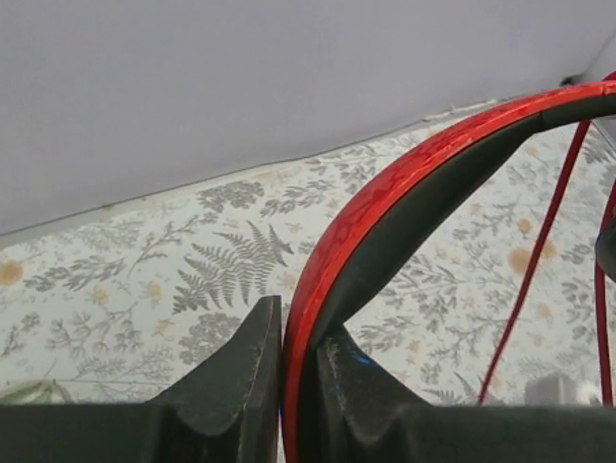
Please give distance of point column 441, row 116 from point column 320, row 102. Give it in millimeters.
216
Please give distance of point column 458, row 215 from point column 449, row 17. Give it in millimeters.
241
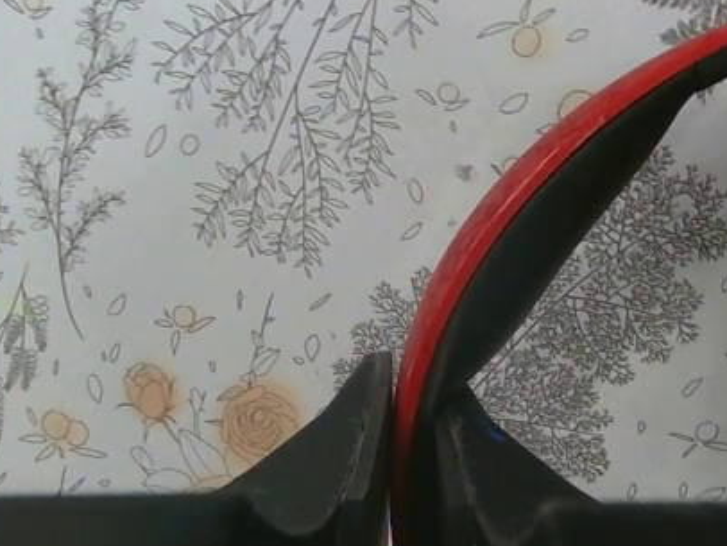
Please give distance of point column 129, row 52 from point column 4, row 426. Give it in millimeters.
137
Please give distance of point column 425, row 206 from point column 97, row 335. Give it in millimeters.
119
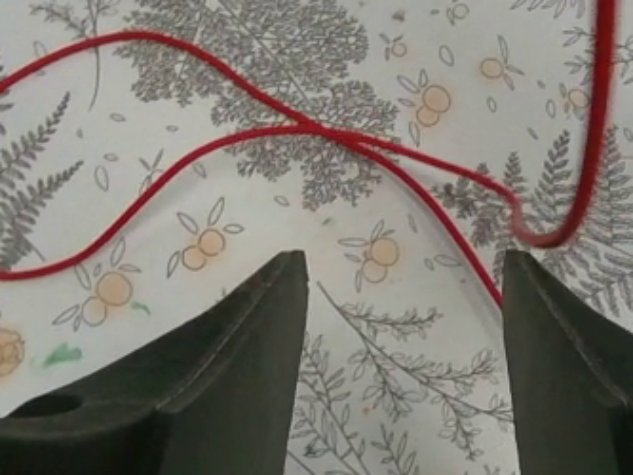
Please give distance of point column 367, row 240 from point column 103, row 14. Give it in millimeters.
138
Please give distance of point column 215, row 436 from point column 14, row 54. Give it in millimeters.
253
